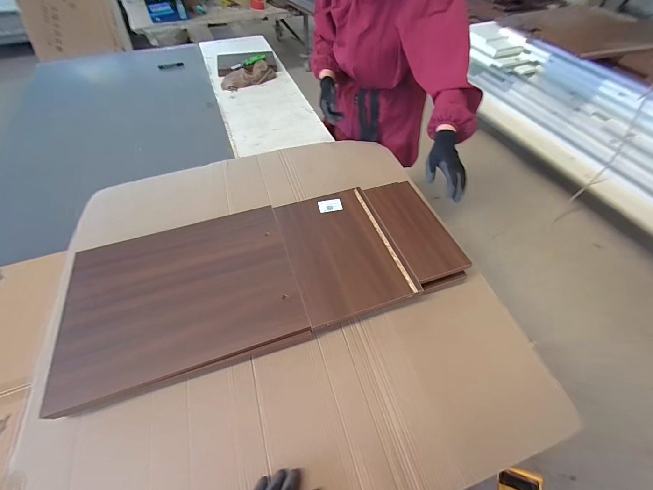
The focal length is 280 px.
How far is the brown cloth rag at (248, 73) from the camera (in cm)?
145.2
